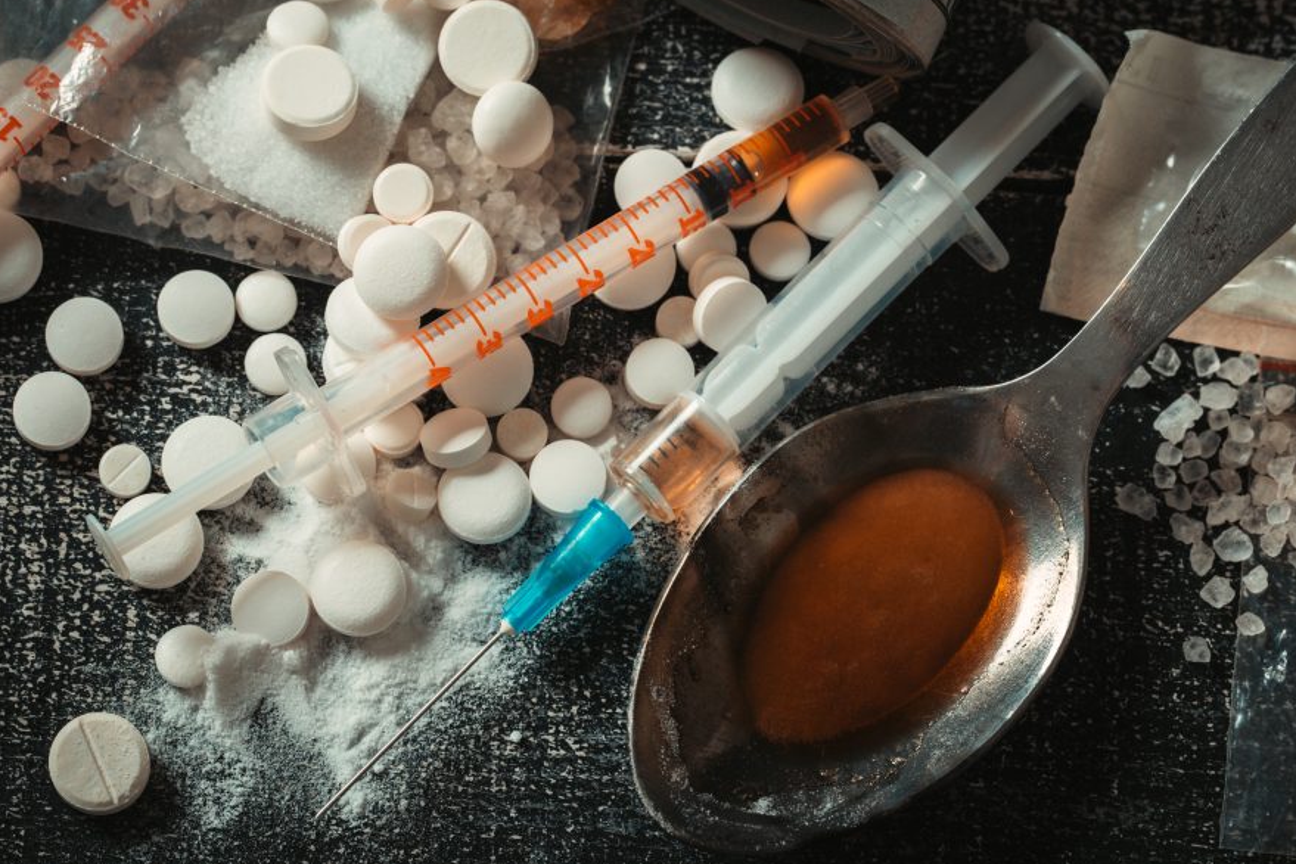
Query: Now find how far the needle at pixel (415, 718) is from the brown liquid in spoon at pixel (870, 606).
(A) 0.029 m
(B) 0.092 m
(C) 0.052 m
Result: (C) 0.052 m
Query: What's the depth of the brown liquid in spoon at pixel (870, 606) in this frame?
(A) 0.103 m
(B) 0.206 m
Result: (B) 0.206 m
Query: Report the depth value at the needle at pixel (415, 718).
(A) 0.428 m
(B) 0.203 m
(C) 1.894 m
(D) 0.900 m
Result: (B) 0.203 m
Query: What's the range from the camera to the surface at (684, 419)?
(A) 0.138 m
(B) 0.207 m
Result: (B) 0.207 m
